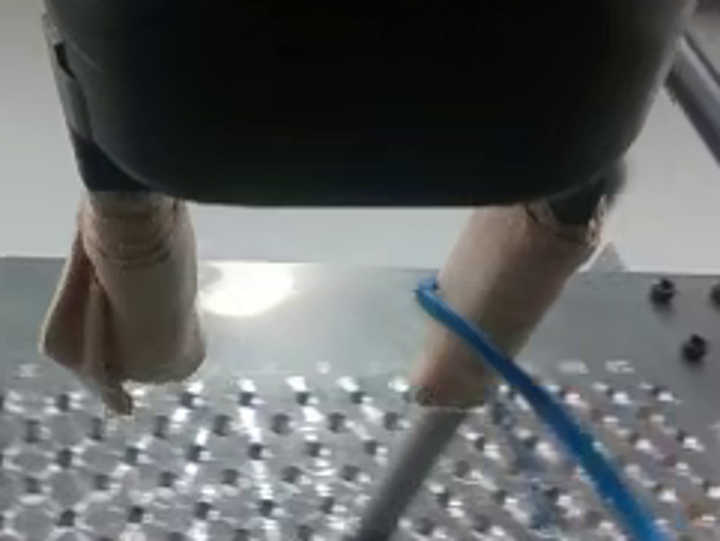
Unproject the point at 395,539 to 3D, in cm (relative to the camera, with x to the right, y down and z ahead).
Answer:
(1.1, 8.4, 28.4)

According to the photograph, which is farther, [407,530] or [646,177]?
[646,177]

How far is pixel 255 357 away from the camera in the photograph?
31.5 centimetres

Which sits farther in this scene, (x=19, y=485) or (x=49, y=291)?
(x=49, y=291)

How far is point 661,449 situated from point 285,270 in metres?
0.151

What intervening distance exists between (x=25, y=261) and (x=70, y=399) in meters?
0.060

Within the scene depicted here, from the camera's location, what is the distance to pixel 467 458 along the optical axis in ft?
1.024

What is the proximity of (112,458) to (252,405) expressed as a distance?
5.1 centimetres

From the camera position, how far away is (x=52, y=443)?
0.887 ft

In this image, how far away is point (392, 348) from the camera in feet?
1.101

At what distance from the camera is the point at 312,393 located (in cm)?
31.1

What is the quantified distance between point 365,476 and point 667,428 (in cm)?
12.3

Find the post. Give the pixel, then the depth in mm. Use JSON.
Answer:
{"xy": [398, 482], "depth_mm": 249}

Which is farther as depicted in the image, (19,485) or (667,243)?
(667,243)

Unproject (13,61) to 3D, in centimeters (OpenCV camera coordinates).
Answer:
(-55.5, -33.6, 142.1)

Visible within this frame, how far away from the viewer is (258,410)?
0.985 feet

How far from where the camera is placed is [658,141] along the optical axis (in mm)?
1793

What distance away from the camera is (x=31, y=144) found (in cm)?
131.2
